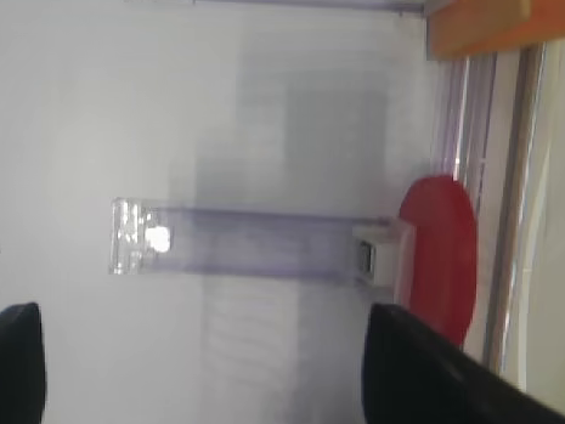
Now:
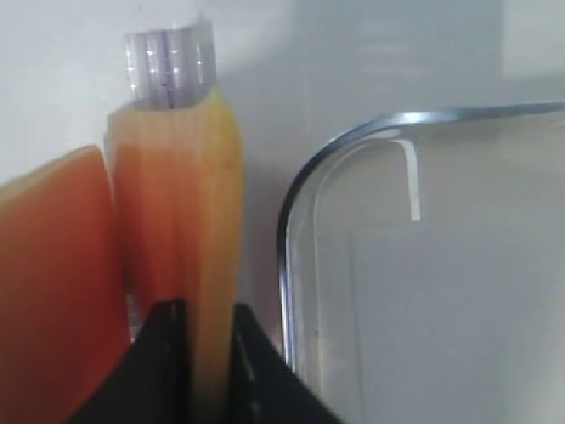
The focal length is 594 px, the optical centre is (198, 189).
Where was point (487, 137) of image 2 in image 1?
out of view
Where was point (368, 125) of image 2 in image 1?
out of view
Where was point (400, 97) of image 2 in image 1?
out of view
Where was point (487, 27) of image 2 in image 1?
out of view
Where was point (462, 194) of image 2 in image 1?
out of view
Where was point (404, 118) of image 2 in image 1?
out of view
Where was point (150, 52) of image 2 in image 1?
out of view
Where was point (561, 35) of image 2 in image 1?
out of view
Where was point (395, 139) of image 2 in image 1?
out of view
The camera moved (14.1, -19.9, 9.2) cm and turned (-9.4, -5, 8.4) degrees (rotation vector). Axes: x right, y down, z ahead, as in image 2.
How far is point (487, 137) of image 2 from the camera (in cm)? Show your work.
Same point in image 1: out of view, so can't triangulate
Depth by eye ~ 16.3 cm
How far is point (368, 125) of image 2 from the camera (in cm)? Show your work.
Same point in image 1: out of view, so can't triangulate
Depth by eye ~ 16.6 cm
